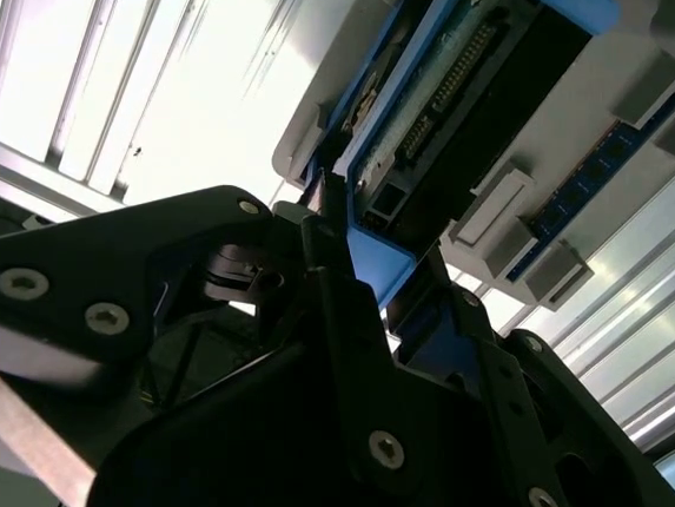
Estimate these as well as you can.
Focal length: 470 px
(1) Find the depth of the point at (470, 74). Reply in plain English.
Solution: 0.105 meters from the camera.
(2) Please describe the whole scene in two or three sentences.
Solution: A black gripper with visible round screws fills the lower part of the view, with its fingers reaching towards a blue holder that contains electronic components. To the right, a narrow blue circuit board rests in a light grey fixture. The surrounding background consists of bright, ridged, silvery surfaces.
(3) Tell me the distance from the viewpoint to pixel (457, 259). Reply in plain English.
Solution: Maybe 0.299 meters.
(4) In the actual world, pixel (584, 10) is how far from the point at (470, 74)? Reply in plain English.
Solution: About 0.025 meters.
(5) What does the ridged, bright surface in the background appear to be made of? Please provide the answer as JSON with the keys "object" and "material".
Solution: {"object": "ridged background surface", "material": "metal"}
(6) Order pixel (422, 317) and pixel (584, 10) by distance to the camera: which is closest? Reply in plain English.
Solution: Pixel (584, 10) sits closer.
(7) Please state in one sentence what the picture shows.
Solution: The picture shows a black robotic gripper close to a blue holder containing electronic parts, with grey fixtures and ridged, shiny metallic surfaces around it.
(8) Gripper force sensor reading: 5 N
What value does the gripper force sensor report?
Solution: The gripper force sensor reports 5 N.
